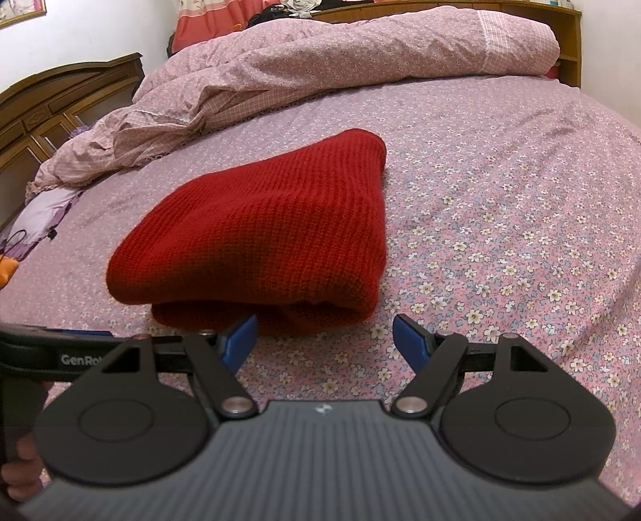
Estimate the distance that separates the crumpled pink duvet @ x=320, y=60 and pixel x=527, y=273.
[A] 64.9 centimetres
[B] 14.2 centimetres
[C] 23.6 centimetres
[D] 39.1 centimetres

A

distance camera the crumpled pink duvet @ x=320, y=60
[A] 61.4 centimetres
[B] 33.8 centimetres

A

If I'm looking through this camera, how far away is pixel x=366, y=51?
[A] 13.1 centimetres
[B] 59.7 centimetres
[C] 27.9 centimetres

B

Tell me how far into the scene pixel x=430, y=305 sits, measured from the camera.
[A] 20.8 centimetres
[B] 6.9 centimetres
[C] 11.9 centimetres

A

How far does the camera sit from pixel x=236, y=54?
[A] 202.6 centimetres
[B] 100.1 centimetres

B

